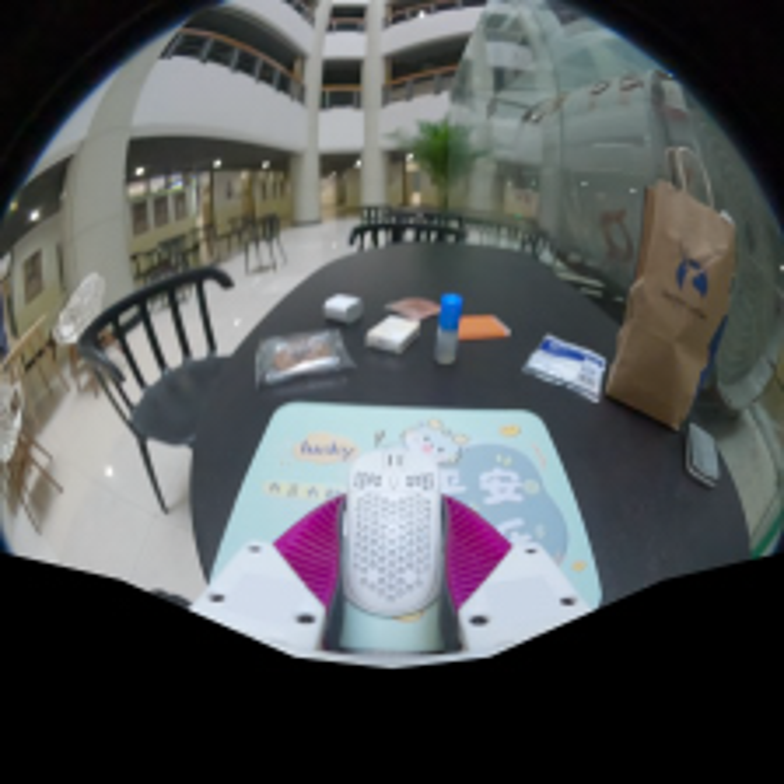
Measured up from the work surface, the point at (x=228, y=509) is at 0.0 centimetres.
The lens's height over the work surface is 18.9 centimetres.
